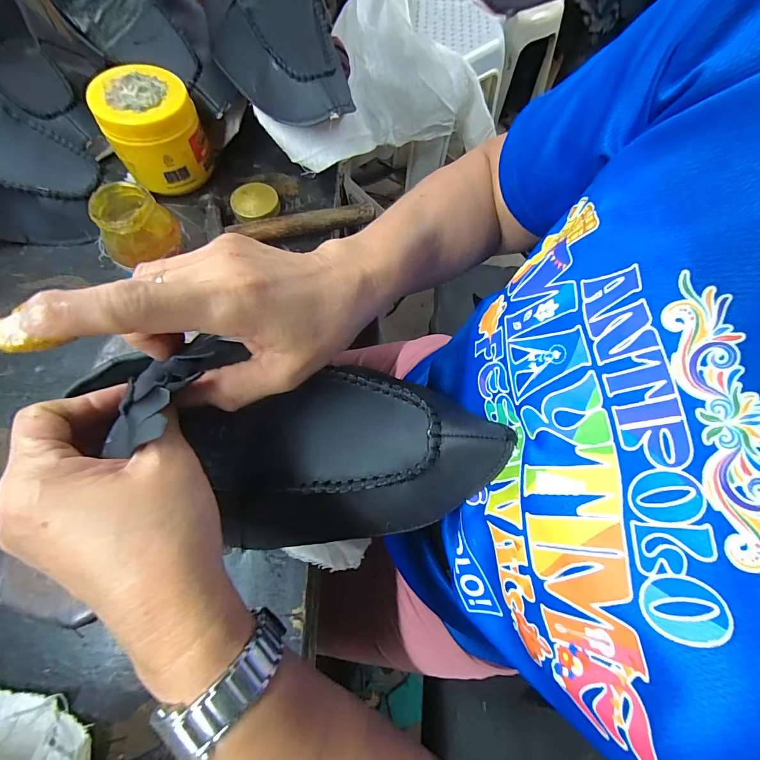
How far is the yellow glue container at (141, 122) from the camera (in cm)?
41.1
